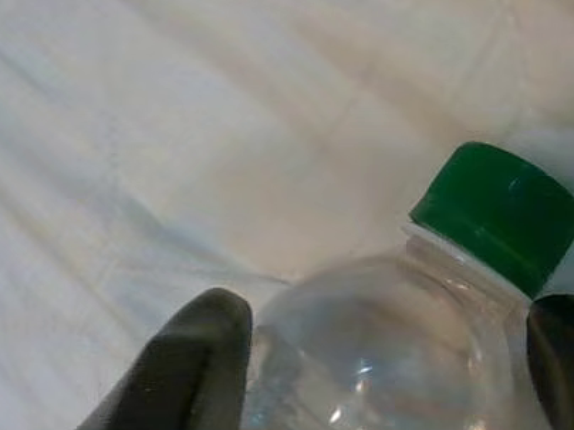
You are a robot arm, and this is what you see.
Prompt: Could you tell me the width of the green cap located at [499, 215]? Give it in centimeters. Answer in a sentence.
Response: The green cap located at [499, 215] is roughly 1.8 cm across.

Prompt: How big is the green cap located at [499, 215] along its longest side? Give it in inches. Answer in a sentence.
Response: The object referred to as the green cap located at [499, 215] is roughly 1.0 in long.

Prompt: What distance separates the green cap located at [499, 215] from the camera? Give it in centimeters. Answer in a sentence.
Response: In this image, the depth of the green cap located at [499, 215] is roughly 9.3 cm.

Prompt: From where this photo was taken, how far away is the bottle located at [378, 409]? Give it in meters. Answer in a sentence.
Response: From where the picture was taken, the bottle located at [378, 409] is about 0.103 m away.

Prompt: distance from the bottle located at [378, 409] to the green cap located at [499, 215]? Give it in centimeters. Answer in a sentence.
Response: The distance of the bottle located at [378, 409] from the green cap located at [499, 215] is about 4.0 cm.

